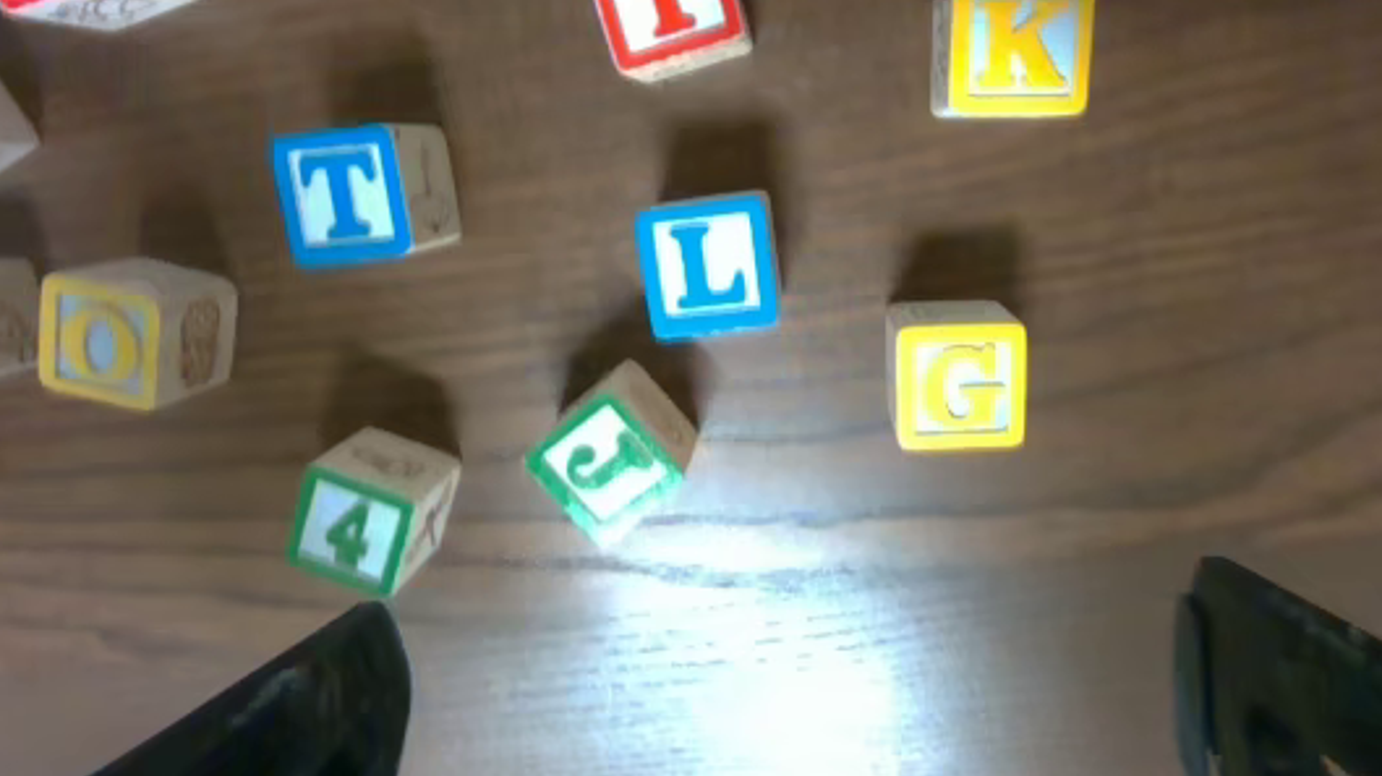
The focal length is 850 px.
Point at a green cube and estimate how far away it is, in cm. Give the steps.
Position in the image: (610, 461)
Edges: (559, 506), (672, 405)
Apparent span = sqrt((672 - 559)^2 + (506 - 405)^2) = 152 px
Actual span: about 3.9 cm
Distance from the camera = focal length * actual span / apparent span = 850 * 3.9 / 152 = 21.8 cm
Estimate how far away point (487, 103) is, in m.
0.221
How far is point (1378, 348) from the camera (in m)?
0.223
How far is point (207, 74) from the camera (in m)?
0.223
